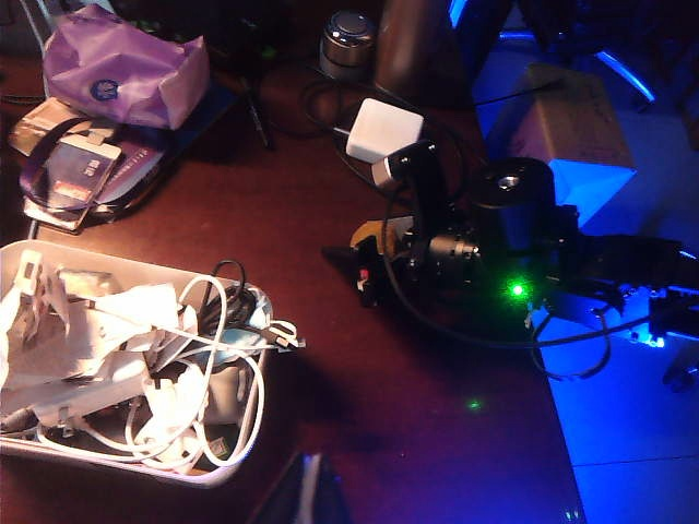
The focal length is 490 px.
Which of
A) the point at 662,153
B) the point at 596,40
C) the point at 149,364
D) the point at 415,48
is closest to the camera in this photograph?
the point at 149,364

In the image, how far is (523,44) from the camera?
205.1 centimetres

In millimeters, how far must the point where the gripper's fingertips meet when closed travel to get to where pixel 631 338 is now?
314

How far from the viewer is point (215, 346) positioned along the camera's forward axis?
38.6 centimetres

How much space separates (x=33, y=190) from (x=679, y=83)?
222.8 cm

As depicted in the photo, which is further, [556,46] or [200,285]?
[556,46]

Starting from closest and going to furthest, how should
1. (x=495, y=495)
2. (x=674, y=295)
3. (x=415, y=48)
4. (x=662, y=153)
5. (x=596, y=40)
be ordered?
(x=674, y=295) → (x=495, y=495) → (x=415, y=48) → (x=596, y=40) → (x=662, y=153)

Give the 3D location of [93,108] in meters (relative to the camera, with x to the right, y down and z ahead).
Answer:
(-0.278, -0.163, 0.523)

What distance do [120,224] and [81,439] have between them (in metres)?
0.22

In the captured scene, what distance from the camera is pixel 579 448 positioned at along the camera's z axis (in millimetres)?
1299

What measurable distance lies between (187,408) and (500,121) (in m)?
0.60

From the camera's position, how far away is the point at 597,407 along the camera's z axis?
136.0 centimetres

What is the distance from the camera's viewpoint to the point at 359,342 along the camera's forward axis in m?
0.49

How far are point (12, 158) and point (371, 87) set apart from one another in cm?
42.0

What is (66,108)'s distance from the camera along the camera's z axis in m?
0.55

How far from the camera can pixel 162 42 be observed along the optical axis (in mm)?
506

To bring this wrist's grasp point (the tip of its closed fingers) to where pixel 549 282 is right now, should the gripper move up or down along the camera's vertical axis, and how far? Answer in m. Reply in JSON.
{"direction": "up", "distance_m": 0.024}

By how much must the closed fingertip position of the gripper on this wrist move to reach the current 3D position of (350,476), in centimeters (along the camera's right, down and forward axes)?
(0.2, 14.8, 33.8)

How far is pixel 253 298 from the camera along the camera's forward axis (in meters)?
0.40

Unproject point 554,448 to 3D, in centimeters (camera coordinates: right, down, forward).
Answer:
(18.6, 17.6, 47.3)

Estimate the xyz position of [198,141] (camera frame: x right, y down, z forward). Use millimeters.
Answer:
(-186, -142, 576)

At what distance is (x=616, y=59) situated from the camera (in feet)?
5.76

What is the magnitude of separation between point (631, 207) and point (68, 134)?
1698mm

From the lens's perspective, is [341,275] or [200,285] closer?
[200,285]

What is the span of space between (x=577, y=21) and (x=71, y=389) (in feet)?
5.73

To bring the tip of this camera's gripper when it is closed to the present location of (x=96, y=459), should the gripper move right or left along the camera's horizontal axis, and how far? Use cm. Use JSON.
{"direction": "left", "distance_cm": 16.8}

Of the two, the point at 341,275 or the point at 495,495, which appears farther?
the point at 341,275
